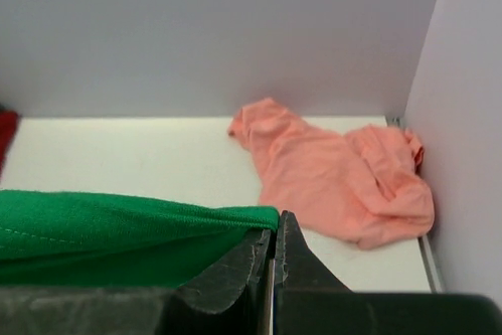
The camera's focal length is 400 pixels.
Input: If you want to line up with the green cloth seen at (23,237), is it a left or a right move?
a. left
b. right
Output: a
